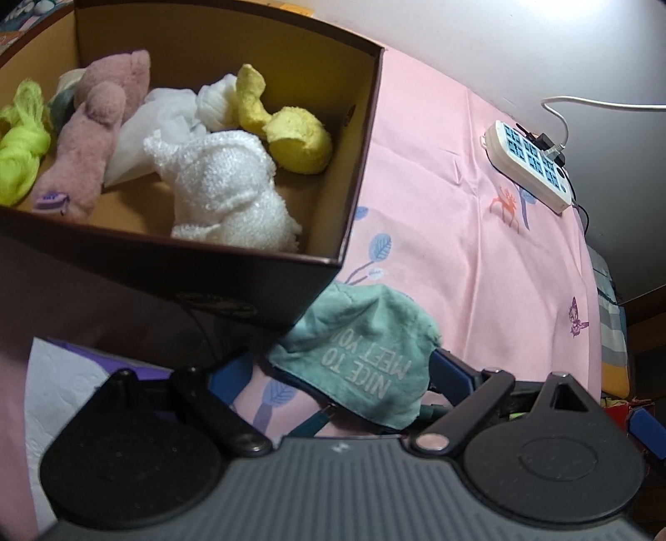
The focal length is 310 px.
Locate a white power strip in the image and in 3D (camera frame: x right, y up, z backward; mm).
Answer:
(527, 166), at (261, 155, -364)

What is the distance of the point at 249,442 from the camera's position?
0.061 m

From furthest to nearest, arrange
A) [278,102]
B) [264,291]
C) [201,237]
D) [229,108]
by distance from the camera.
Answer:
[278,102] > [229,108] > [201,237] > [264,291]

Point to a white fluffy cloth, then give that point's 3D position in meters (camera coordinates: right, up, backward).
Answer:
[224, 187], at (-0.062, 0.046, -0.147)

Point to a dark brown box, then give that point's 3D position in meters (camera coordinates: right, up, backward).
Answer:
[249, 286], at (-0.038, -0.004, -0.121)

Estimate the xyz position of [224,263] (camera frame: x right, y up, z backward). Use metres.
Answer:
(-0.041, 0.004, -0.102)

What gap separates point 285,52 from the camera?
0.204m

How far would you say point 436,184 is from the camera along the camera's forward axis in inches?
12.31

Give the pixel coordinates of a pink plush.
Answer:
(92, 137)

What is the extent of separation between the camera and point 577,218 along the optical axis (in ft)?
1.455

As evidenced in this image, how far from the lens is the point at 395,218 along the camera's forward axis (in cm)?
27.3

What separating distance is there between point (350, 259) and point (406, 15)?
1.431 feet

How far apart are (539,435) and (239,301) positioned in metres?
0.131

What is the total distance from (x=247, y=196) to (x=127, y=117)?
5.31 inches

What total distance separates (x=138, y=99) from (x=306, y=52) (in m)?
0.139

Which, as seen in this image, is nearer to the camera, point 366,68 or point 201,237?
point 201,237

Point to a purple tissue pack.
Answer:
(61, 374)

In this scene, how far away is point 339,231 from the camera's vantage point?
0.393 ft

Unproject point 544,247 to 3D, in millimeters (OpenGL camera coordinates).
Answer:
(275, 39, -359)

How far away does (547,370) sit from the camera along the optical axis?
26.3 cm

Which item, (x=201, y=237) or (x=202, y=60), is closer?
(x=201, y=237)

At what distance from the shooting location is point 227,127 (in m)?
0.217

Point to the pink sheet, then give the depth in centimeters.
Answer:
(458, 233), 29.5 centimeters
